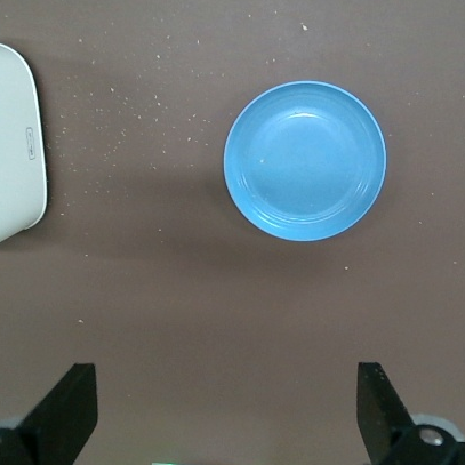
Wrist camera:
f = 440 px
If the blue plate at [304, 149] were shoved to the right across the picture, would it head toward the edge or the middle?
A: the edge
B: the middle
A
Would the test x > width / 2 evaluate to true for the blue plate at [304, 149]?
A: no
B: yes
B
